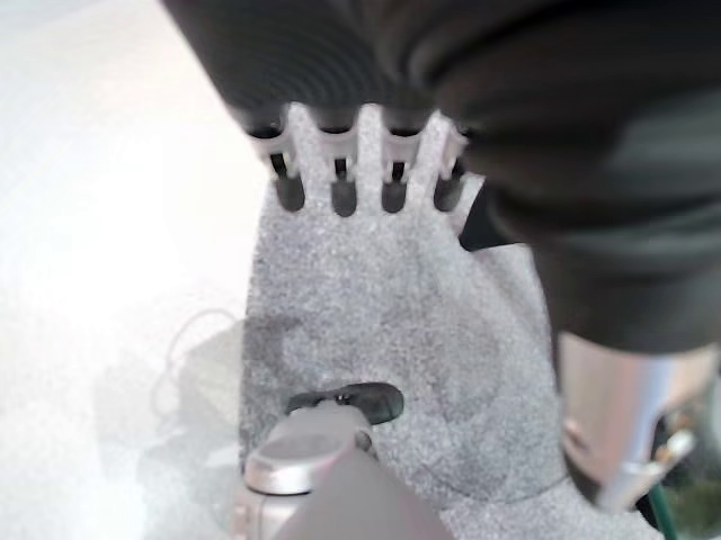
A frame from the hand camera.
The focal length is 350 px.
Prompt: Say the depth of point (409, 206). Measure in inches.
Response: Looks like 28.2 inches.

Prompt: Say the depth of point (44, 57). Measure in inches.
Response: Looks like 25.2 inches.

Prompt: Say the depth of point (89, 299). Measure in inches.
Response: Looks like 22.3 inches.

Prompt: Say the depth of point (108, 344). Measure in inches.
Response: Looks like 21.9 inches.

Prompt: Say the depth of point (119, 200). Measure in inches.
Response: Looks like 24.0 inches.

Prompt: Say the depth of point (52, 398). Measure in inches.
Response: Looks like 20.9 inches.

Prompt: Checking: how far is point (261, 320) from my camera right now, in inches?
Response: 23.8 inches, roughly.

